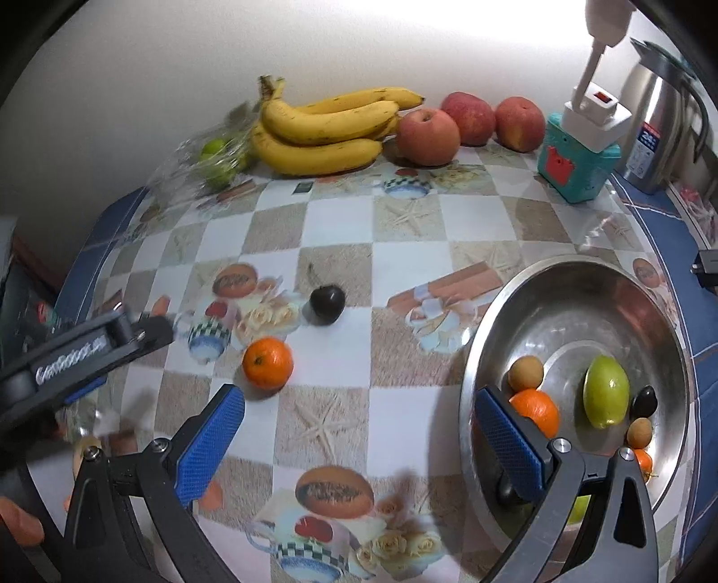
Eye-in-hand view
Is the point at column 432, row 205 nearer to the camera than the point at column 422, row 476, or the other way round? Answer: The point at column 422, row 476
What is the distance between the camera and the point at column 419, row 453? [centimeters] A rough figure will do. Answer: ~16 centimeters
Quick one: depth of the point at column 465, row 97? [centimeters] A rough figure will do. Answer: ~25 centimeters
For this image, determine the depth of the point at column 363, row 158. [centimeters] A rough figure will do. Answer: ~27 centimeters
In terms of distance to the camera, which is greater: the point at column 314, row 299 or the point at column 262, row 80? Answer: The point at column 262, row 80
